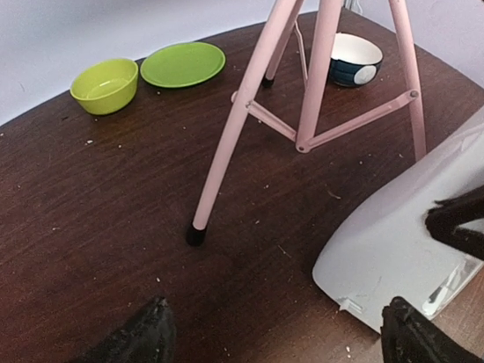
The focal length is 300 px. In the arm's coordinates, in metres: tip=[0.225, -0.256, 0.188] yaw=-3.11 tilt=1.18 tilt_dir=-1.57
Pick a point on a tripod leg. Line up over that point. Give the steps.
Tripod leg: pixel (225, 145)
Spot straight below the gripper: (260, 359)
Offset right in the picture ~ -0.037 m
Offset up in the picture ~ 0.144 m
Picture right, in the arm's axes = (cos(yaw), sin(yaw)) = (cos(-3.11), sin(-3.11)) = (-1.000, -0.032)
Picture up, in the arm's axes = (-sin(yaw), cos(yaw)) = (0.032, -1.000)
Move = offset right * picture right + offset up * picture up = -0.037 * (-1.000, -0.032) + 0.144 * (0.032, -1.000) = (0.042, -0.143) m
New position = tip + move = (0.225, -0.256) + (0.042, -0.143) = (0.267, -0.399) m
Distance to move = sqrt(0.042**2 + (-0.143)**2) = 0.149 m
Lined up to begin with (within 0.02 m)? 0.149 >= 0.02, so no
